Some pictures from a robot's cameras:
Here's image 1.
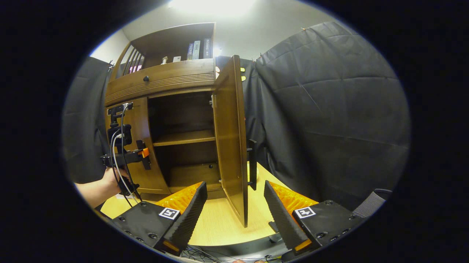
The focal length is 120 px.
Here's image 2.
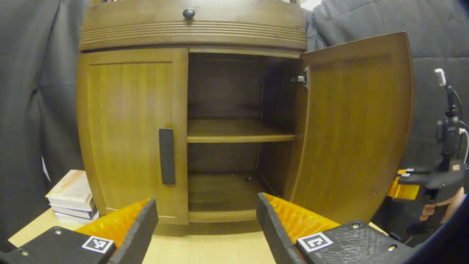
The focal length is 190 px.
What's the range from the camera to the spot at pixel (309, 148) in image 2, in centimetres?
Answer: 43.6 cm
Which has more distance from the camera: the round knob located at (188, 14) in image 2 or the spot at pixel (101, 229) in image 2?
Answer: The round knob located at (188, 14) in image 2
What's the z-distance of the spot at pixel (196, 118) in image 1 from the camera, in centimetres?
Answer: 77.4 cm
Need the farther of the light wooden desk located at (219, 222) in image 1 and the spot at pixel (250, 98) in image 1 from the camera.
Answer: The spot at pixel (250, 98) in image 1
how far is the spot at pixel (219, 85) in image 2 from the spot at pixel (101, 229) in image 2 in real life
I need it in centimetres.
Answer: 73.3 cm
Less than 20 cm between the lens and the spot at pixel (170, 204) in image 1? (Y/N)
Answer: Y
